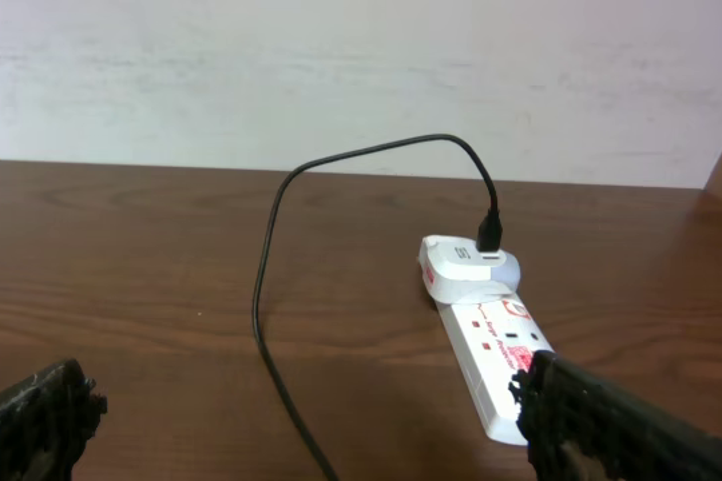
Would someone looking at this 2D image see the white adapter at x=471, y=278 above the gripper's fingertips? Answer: yes
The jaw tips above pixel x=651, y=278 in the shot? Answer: no
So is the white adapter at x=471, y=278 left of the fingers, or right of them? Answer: right
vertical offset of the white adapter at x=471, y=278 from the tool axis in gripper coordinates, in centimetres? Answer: down by 9.2
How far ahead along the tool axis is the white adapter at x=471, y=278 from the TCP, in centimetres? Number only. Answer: 21.3
